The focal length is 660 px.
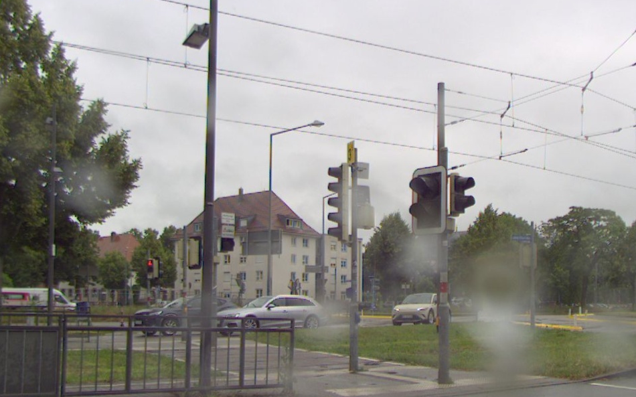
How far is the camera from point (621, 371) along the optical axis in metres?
10.6

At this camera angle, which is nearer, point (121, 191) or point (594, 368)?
point (594, 368)

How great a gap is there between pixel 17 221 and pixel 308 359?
69.7 ft

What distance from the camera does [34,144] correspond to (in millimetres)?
27745

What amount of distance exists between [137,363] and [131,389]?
14.7 feet

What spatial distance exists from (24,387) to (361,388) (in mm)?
4164

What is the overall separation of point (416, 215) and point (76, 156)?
916 inches

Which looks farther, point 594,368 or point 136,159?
point 136,159

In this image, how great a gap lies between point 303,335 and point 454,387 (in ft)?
36.0

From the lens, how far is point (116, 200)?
32176 millimetres

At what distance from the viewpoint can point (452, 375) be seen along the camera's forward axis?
33.2 feet

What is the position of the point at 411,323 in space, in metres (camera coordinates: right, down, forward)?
(3.48, 4.47, 24.07)

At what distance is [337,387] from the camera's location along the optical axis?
875cm

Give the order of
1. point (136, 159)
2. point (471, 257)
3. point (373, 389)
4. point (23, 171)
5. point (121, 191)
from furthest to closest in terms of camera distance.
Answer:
1. point (471, 257)
2. point (121, 191)
3. point (136, 159)
4. point (23, 171)
5. point (373, 389)

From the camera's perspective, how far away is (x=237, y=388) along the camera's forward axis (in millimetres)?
8036

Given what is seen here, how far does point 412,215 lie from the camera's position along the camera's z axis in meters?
10.1

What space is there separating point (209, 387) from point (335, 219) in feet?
16.8

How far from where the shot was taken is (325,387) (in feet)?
28.9

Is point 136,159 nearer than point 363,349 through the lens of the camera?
No

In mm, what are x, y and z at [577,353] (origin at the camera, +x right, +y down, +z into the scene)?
(4736, 2700, 11660)

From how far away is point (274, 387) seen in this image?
8.34 metres

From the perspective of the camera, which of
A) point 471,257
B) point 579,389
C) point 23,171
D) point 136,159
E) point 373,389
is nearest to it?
point 373,389

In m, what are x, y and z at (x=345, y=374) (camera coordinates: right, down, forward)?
(0.45, 2.72, 10.37)
